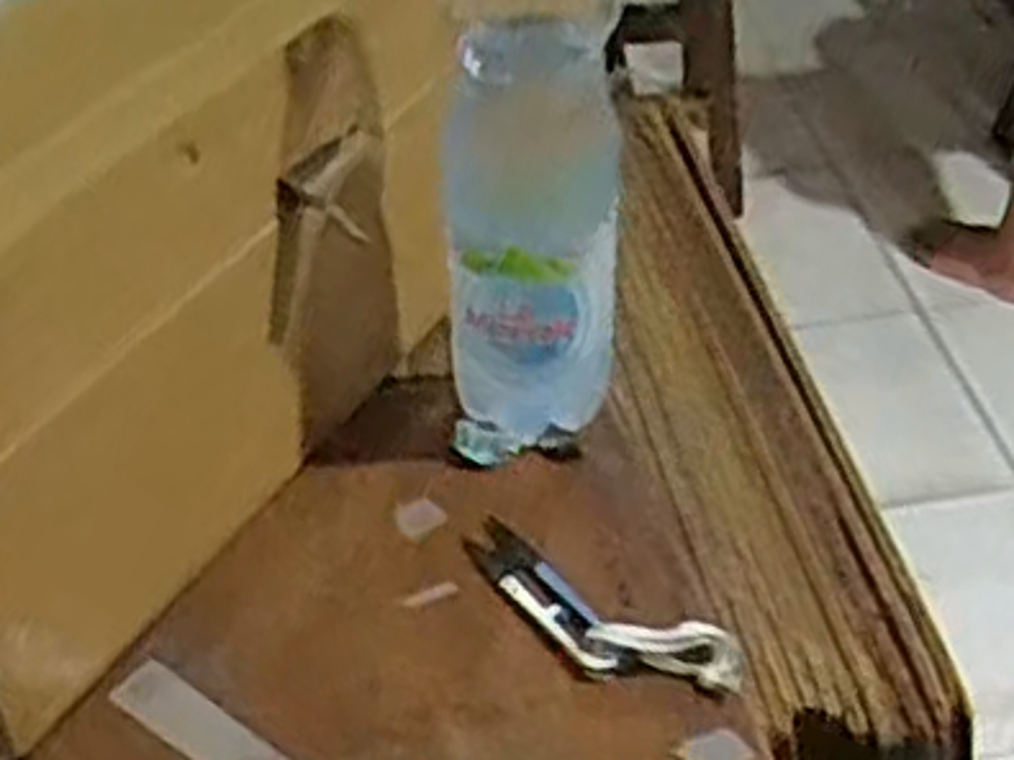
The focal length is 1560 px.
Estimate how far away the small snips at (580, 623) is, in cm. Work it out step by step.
Endpoints: (464, 547), (739, 682)
Real size ~ 14.7 cm
Size in pixels = sqrt((739 - 464)**2 + (682 - 547)**2) = 306 px
Distance = focal length * real size / size in pixels = 1560 * 14.7 / 306 = 74.9 cm
